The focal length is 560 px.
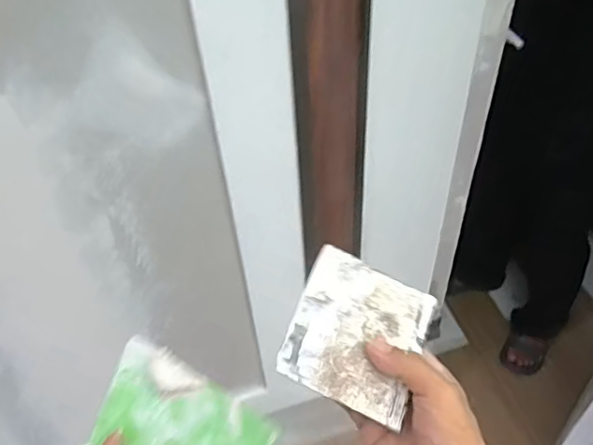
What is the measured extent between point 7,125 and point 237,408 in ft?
1.321

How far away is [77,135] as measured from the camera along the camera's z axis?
0.651m

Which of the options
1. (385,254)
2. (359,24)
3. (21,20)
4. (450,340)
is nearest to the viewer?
(21,20)

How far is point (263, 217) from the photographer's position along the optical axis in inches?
32.83

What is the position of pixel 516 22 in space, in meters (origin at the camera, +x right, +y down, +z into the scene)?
(0.437, -0.398, 1.100)

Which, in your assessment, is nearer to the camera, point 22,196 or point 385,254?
point 22,196

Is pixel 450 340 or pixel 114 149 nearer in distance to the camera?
pixel 114 149

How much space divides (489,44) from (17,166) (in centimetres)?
62.5

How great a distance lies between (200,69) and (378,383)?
1.343 feet

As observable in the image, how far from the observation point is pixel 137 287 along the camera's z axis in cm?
87.5

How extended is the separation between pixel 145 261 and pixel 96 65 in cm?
33.2

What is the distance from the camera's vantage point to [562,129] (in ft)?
3.757

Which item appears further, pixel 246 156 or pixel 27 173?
pixel 246 156

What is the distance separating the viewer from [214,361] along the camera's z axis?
1006 millimetres

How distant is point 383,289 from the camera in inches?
17.26

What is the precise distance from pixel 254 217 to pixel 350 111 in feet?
0.698

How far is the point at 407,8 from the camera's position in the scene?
67.3 centimetres

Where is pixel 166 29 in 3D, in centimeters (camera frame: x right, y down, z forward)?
(-13.9, -20.6, 59.4)

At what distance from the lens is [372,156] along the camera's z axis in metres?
0.813

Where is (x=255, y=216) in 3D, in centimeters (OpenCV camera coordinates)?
(-6.1, -0.8, 83.0)

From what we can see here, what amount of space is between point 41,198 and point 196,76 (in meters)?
0.263

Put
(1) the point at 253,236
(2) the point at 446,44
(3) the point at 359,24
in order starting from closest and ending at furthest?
(3) the point at 359,24, (2) the point at 446,44, (1) the point at 253,236

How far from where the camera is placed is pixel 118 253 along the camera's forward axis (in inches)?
31.91
